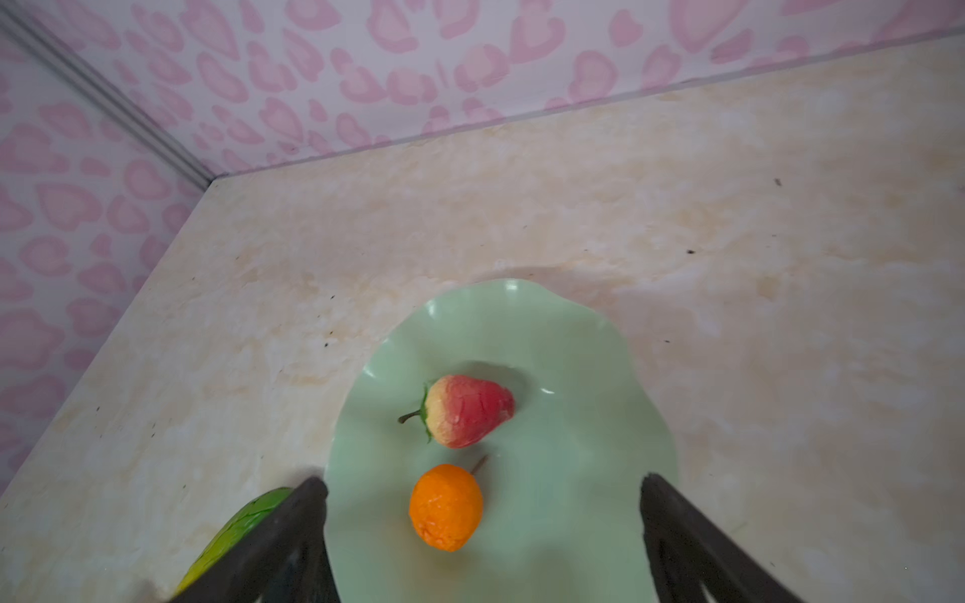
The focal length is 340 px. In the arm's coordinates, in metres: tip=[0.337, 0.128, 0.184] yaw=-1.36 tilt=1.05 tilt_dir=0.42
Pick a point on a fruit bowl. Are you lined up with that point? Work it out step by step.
Fruit bowl: at (554, 545)
Spot straight below the gripper: (560, 510)
Error right in the image ≈ -0.006 m
Error up in the image ≈ -0.019 m
Image right, in the arm's axes = (cos(yaw), sin(yaw)) = (cos(-1.36), sin(-1.36)) = (0.209, -0.978)
Image up, in the arm's axes = (-sin(yaw), cos(yaw)) = (0.978, 0.209)
Move = error right * image right + error up * image up = -0.006 * (0.209, -0.978) + (-0.019) * (0.978, 0.209) = (-0.020, 0.002) m
Target = tip + move = (0.337, 0.128) + (-0.020, 0.002) = (0.317, 0.130) m
Length of the move = sqrt((-0.020)^2 + 0.002^2) = 0.02010 m
Lined up (within 0.02 m)? 0.02010 >= 0.02, so no
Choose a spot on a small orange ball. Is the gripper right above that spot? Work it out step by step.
Small orange ball: at (447, 495)
Spot straight below the gripper: (560, 510)
Error right in the image ≈ -0.067 m
Error up in the image ≈ 0.008 m
Image right, in the arm's axes = (cos(yaw), sin(yaw)) = (cos(-1.36), sin(-1.36)) = (0.209, -0.978)
Image up, in the arm's axes = (-sin(yaw), cos(yaw)) = (0.978, 0.209)
Move = error right * image right + error up * image up = -0.067 * (0.209, -0.978) + 0.008 * (0.978, 0.209) = (-0.006, 0.067) m
Target = tip + move = (0.337, 0.128) + (-0.006, 0.067) = (0.331, 0.195) m
Length of the move = sqrt((-0.006)^2 + 0.067^2) = 0.067 m
Lined up (within 0.02 m)? 0.067 >= 0.02, so no
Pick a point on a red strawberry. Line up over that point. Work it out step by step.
Red strawberry: at (467, 405)
Spot straight below the gripper: (560, 510)
Error right in the image ≈ -0.052 m
Error up in the image ≈ 0.061 m
Image right, in the arm's axes = (cos(yaw), sin(yaw)) = (cos(-1.36), sin(-1.36)) = (0.209, -0.978)
Image up, in the arm's axes = (-sin(yaw), cos(yaw)) = (0.978, 0.209)
Move = error right * image right + error up * image up = -0.052 * (0.209, -0.978) + 0.061 * (0.978, 0.209) = (0.049, 0.064) m
Target = tip + move = (0.337, 0.128) + (0.049, 0.064) = (0.386, 0.192) m
Length of the move = sqrt(0.049^2 + 0.064^2) = 0.081 m
Lined up to begin with (within 0.02 m)? 0.081 >= 0.02, so no
